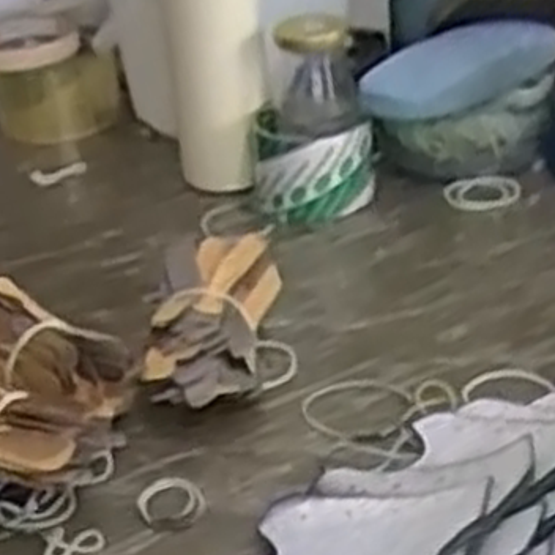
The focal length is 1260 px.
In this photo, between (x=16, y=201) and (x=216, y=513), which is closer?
(x=216, y=513)

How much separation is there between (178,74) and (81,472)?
0.42 m

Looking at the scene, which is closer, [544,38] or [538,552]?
[538,552]

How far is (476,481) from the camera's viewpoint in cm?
55.4

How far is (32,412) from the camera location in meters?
0.59

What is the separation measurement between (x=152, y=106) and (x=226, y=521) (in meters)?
0.51

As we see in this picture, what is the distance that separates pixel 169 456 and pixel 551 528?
206 mm

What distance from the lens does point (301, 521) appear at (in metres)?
0.56

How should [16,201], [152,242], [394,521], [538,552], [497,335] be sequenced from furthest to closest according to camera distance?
[16,201]
[152,242]
[497,335]
[394,521]
[538,552]

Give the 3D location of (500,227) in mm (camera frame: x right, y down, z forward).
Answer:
(144, -32, 823)

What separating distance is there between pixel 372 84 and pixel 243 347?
0.26 m

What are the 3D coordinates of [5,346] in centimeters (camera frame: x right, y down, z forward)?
(-14.3, 3.6, 65.4)

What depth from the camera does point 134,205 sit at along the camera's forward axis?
0.90 meters

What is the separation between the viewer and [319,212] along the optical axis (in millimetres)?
843

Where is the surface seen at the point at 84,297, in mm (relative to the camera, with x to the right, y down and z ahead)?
(-123, 13, 797)

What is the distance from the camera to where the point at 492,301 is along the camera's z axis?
29.06 inches

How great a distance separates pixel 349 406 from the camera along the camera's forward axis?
26.01 inches

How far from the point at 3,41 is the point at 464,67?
374 millimetres

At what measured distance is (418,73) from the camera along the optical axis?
2.799 feet

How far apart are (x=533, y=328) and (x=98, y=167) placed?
1.275ft

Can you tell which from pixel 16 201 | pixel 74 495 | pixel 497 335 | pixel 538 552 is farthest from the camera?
pixel 16 201

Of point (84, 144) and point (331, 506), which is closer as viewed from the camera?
point (331, 506)

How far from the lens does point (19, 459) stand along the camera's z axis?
1.909 feet
